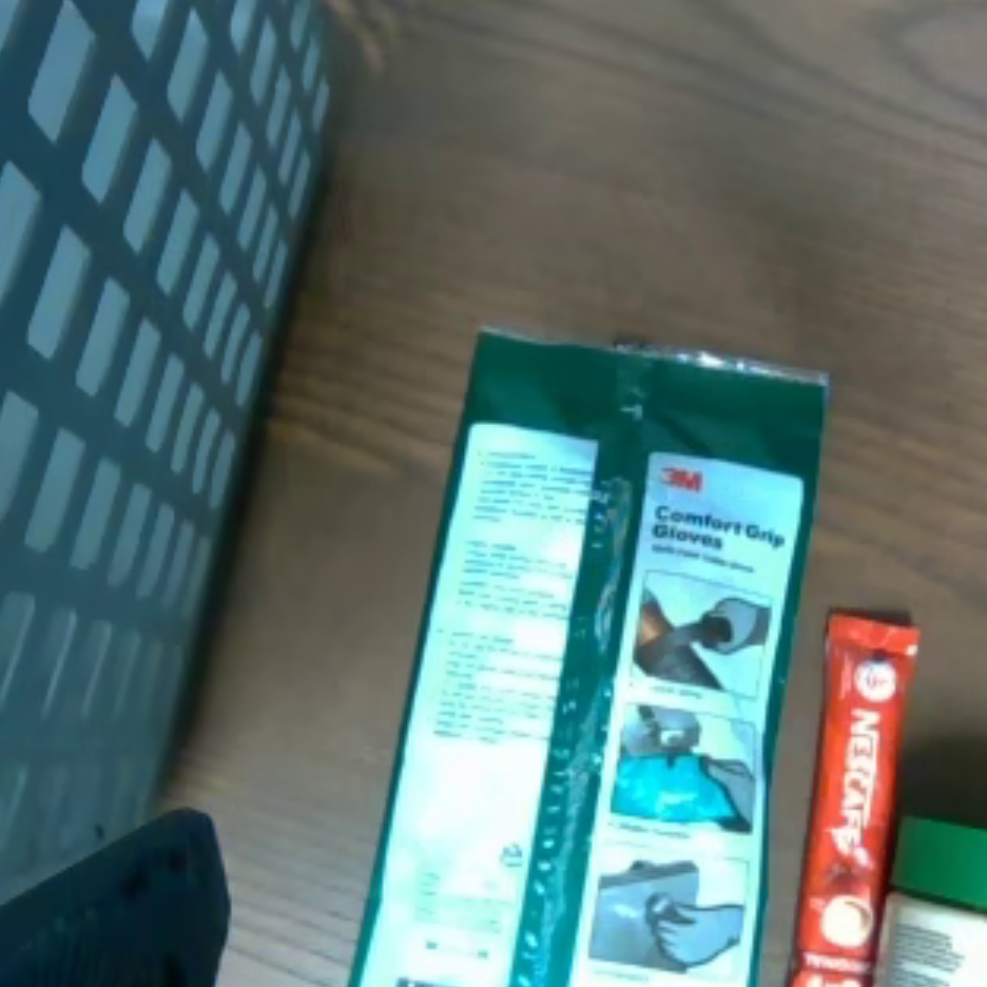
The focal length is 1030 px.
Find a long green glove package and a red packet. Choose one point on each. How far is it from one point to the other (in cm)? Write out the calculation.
Long green glove package: at (561, 928), depth ≈ 34.2 cm
Red packet: at (871, 650), depth ≈ 37.9 cm
Offset in the image plane ≈ 14.2 cm
Depth offset = 37.9 - 34.2 = 3.7 cm
Total distance = √(offset in the image plane² + depth offset²) = √(14.2² + 3.7²) = 14.7 cm
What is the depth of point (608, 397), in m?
0.398
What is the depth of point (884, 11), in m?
0.458
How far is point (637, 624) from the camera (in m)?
0.368
